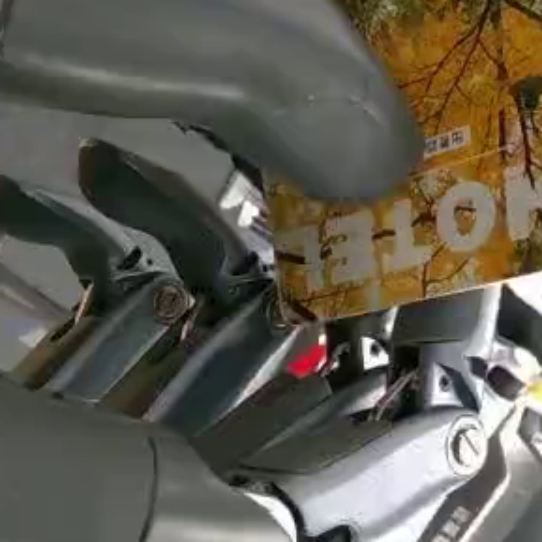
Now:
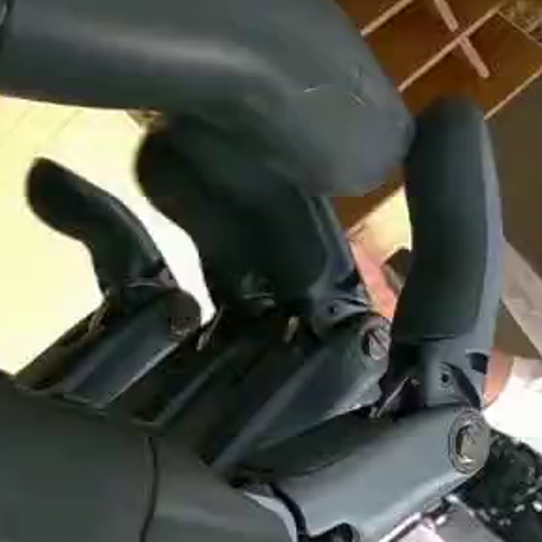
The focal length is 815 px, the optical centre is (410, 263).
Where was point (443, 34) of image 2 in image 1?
out of view
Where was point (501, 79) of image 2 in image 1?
out of view
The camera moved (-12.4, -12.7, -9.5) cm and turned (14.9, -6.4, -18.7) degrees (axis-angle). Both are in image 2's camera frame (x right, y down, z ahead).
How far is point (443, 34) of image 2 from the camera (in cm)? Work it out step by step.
Same point in image 1: out of view, so can't triangulate
Estimated depth: about 29.3 cm
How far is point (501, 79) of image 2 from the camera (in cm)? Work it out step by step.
Same point in image 1: out of view, so can't triangulate
Estimated depth: about 31.4 cm
